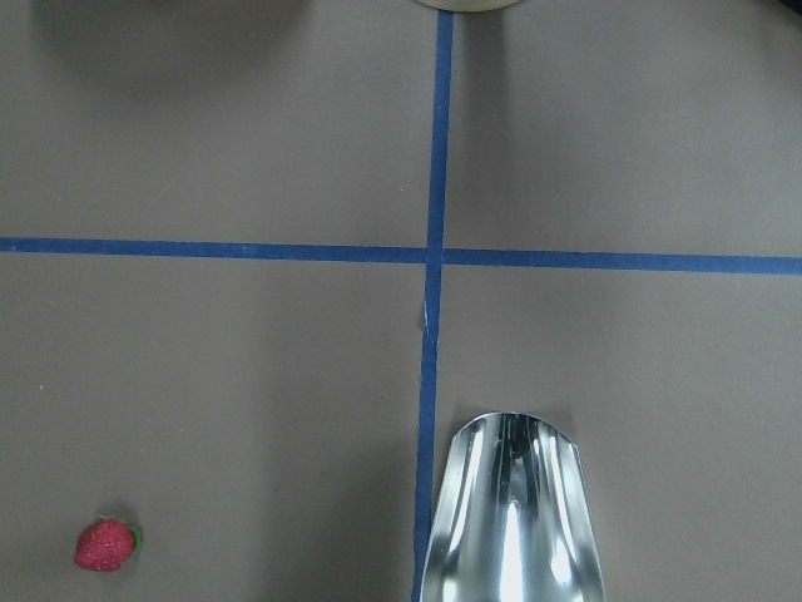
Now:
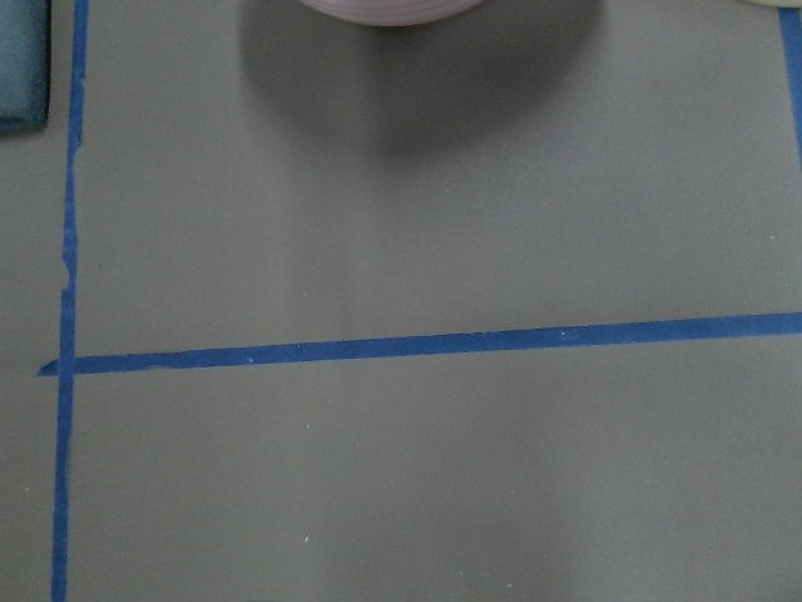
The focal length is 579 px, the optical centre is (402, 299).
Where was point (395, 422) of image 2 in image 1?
[115, 305]
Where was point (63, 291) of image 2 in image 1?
out of view
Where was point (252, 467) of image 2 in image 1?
[6, 331]
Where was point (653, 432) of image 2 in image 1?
[297, 327]
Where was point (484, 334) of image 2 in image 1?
[188, 243]
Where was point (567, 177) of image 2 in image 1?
[264, 127]
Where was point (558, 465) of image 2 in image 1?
[227, 346]
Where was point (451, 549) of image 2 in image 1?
[143, 402]
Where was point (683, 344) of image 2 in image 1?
[327, 264]
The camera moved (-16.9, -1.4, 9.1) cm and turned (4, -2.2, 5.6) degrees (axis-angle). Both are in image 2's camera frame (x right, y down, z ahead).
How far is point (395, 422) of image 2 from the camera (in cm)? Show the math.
Match in image 1: (115, 305)
Lens distortion: small
With the camera's turn undone = (115, 305) rotated by (-4, 2.2, -5.6) degrees = (145, 372)
Shift in x = 145 - 395 = -250 px
Pixels from centre = 145 - 402 = -257 px
Depth = (focal length * move right - pixels from centre * move ahead) / shift = (579 * (-16.9) - (-257) * 9.1) / (-250) = (-9785.1 - (-2338.7)) / (-250) = -7446.4 / (-250) = 29.8 cm
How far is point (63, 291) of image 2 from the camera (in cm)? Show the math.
Match in image 1: out of view, so can't triangulate
Estimated depth ~ 33.9 cm
